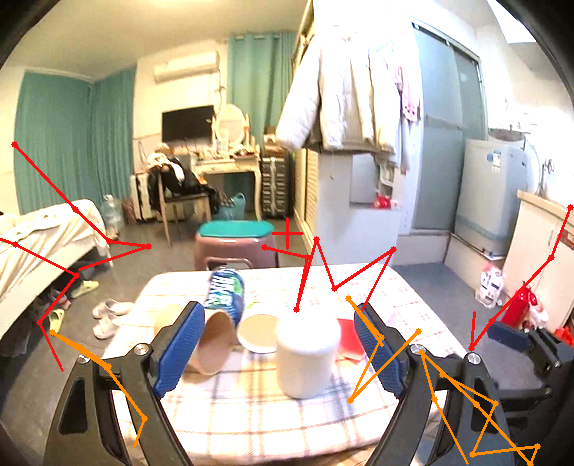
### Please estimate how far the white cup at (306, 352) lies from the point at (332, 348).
About 27mm

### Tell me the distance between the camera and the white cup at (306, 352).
About 189mm

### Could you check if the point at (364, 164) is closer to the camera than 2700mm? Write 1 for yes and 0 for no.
1

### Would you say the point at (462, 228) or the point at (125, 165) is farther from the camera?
The point at (125, 165)

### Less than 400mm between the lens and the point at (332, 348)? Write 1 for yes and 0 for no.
1

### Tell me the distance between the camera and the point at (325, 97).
About 869mm

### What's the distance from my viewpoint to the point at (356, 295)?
About 416mm

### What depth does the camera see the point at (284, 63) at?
About 2067mm

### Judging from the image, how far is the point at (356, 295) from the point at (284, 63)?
About 2901mm

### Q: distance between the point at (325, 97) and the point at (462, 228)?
About 1417mm

